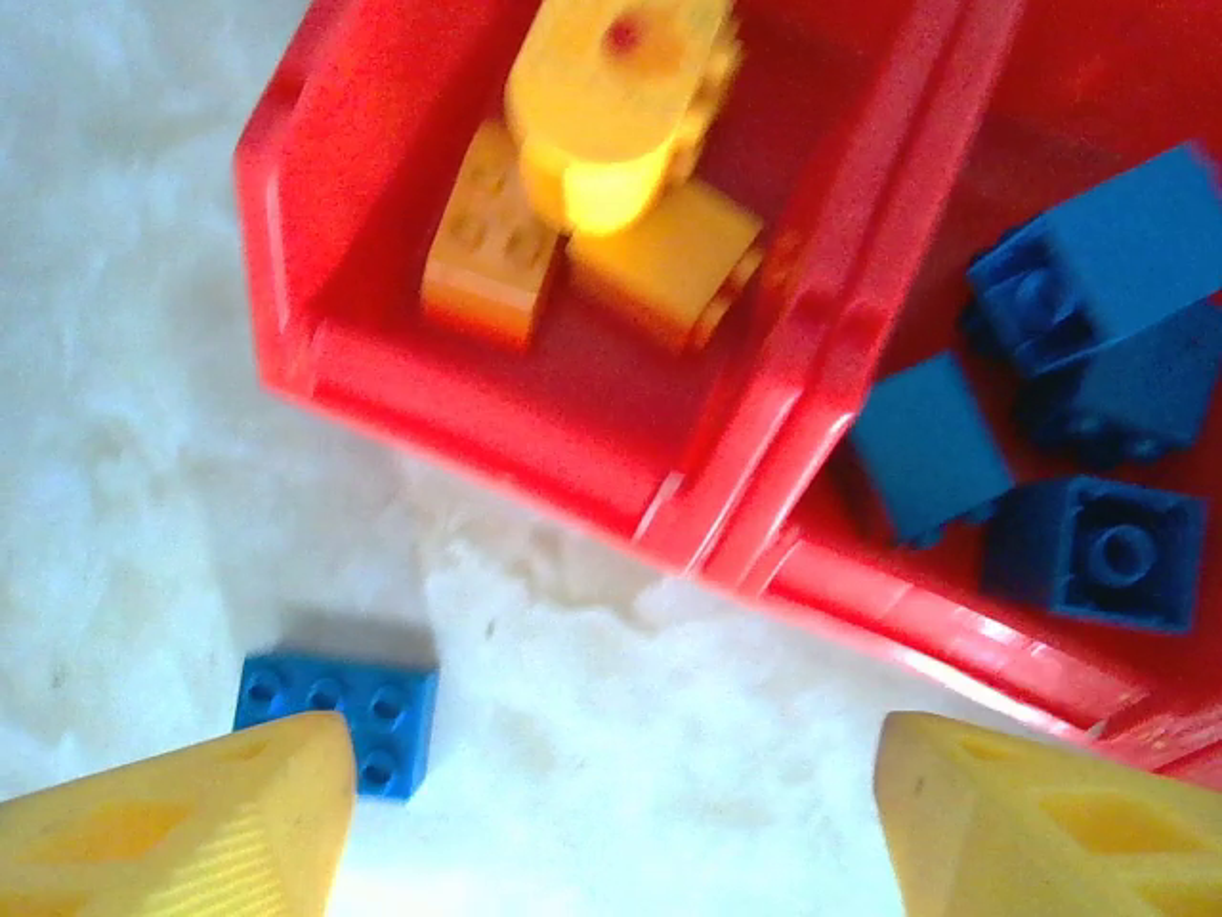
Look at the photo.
**Scanning the image from right to left, is the blue brick located at (1135,402) passed before the dark blue lego located at (930,459)?
[A] yes
[B] no**
[A]

**Once the image is turned upside down by a half-turn rotation, is the blue brick located at (1135,402) on the right or left of the dark blue lego located at (930,459)?
[A] right
[B] left**
[B]

